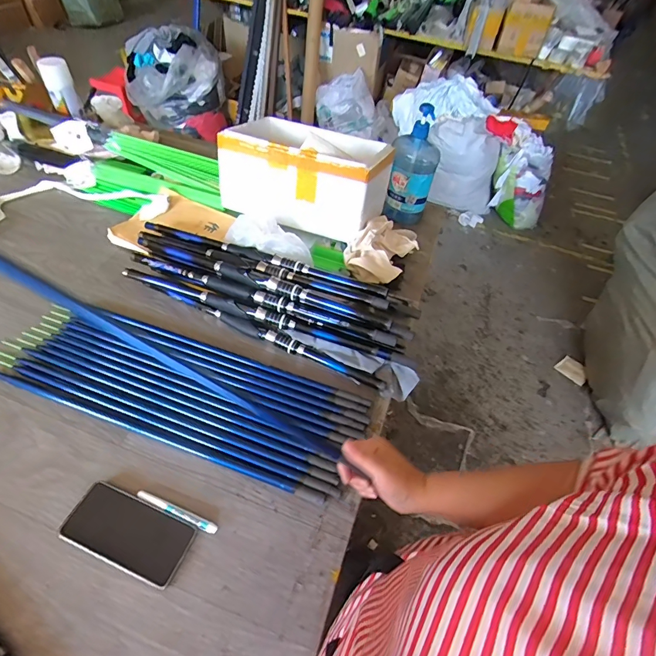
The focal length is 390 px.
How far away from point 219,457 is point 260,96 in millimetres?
2587

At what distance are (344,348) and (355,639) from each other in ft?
1.43

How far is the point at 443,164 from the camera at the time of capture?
2.30 m

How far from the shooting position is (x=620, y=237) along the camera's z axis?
1668mm

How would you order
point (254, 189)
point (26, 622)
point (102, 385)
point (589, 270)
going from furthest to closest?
point (589, 270), point (254, 189), point (102, 385), point (26, 622)

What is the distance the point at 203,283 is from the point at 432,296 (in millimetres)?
1494

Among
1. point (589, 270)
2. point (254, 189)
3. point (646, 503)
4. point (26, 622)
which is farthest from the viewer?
point (589, 270)

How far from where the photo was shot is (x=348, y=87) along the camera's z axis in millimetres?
2399

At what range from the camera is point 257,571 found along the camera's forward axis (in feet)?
1.65

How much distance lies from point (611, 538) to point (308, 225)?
2.432ft

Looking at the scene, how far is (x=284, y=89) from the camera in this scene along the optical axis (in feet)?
8.24

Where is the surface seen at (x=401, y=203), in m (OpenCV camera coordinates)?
(0.184, -0.309, 0.975)

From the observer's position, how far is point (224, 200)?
2.909ft

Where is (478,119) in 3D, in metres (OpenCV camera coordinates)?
(0.919, -1.274, 2.387)

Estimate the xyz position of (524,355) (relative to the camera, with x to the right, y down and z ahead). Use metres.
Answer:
(0.908, 0.129, 1.808)

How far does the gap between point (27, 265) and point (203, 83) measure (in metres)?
2.05

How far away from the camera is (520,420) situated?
1.58 meters

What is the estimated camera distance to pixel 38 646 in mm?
436

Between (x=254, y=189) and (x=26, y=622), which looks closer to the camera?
(x=26, y=622)

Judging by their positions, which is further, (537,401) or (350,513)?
(537,401)

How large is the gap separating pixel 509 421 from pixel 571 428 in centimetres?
25.4

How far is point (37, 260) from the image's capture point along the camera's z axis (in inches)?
31.25

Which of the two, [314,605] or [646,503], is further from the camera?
[314,605]
